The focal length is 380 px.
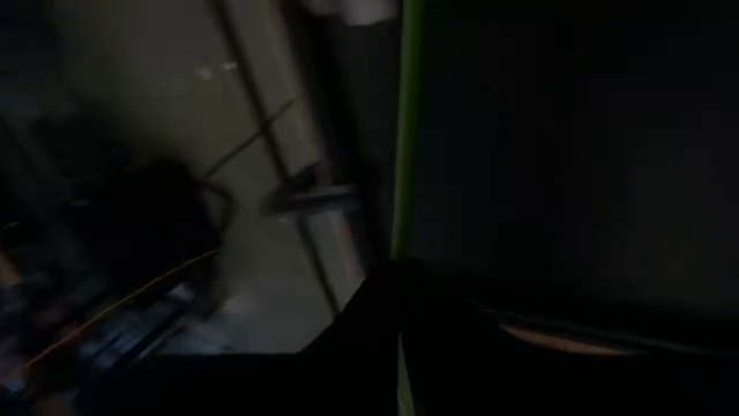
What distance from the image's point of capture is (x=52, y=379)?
6.565 ft

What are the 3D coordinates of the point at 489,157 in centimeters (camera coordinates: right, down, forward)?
(7.7, -3.5, 24.5)

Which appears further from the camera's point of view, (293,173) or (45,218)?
(45,218)

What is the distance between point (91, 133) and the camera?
7.205ft

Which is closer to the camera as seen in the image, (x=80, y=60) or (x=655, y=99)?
(x=655, y=99)

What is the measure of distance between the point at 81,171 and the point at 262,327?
145.8 cm

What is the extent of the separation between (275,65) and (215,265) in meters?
1.509

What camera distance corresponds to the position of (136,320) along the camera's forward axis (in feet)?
8.183

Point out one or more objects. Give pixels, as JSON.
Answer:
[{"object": "thin green stem", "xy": [404, 163]}]

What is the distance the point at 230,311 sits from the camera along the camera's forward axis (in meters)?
2.657

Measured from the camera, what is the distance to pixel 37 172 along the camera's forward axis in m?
2.265

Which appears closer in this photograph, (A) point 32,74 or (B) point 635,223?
(B) point 635,223

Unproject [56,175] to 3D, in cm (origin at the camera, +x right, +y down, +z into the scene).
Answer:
(-195.7, -22.6, 228.9)

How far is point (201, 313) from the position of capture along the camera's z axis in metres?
2.792

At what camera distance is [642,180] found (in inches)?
8.17

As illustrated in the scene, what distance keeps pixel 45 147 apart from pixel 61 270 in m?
0.803

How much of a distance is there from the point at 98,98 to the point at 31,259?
3.307ft

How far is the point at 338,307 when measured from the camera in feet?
6.460
